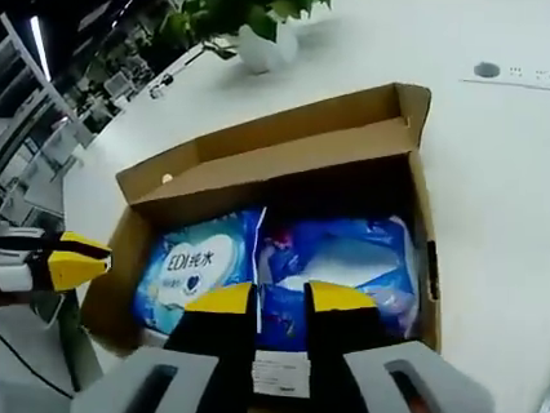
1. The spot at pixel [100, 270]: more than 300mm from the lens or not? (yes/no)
No.
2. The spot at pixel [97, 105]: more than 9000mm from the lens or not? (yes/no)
No.
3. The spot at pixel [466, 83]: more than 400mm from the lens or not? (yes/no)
No.
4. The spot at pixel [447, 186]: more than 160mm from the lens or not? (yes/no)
Yes.
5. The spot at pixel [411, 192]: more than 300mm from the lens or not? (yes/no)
No.
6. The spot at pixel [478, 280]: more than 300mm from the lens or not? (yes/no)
No.
